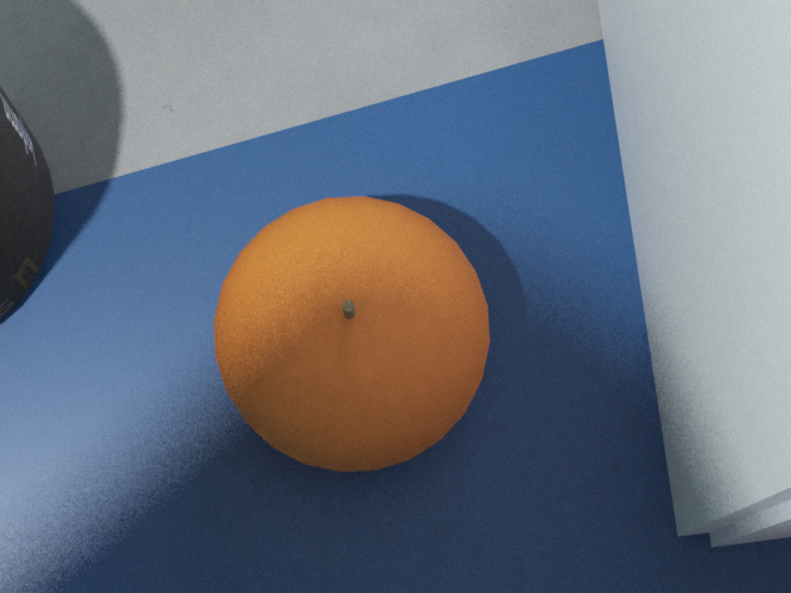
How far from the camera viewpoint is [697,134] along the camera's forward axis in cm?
41.5

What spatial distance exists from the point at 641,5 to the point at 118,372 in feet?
0.502

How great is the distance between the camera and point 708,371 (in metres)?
0.436

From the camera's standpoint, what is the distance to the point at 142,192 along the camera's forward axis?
1.720 ft

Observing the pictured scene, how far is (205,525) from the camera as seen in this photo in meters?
0.511

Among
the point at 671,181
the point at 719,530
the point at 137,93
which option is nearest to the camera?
the point at 671,181

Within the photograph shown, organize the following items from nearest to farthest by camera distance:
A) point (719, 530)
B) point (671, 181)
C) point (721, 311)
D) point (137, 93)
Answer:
point (721, 311) < point (671, 181) < point (719, 530) < point (137, 93)

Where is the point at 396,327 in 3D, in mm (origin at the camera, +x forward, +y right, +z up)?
(462, 0, -7)

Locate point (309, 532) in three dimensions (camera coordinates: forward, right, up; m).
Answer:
(0.511, -0.020, -0.056)

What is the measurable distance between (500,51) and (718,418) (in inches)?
5.34

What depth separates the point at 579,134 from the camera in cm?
52.7

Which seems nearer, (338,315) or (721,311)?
(721,311)

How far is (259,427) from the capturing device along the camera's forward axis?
478 mm

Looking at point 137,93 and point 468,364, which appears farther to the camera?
point 137,93

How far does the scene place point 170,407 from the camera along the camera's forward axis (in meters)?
0.515

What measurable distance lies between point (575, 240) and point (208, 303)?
0.294 ft

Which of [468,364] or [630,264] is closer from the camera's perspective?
[468,364]

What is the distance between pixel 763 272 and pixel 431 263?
117 mm

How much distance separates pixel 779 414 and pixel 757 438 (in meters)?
0.024

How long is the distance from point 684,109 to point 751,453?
71mm

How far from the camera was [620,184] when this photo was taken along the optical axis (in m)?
0.525

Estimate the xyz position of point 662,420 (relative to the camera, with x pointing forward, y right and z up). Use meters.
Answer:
(0.512, 0.063, -0.029)

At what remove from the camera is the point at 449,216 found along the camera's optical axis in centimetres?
52.3
